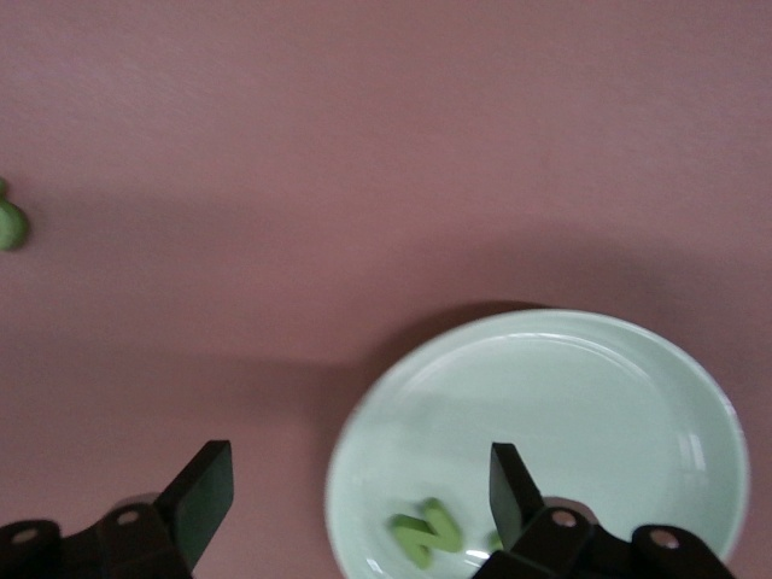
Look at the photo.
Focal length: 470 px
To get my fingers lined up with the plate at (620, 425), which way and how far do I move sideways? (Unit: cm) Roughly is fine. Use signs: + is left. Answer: -13
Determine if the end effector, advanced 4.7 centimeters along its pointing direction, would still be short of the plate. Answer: Yep.
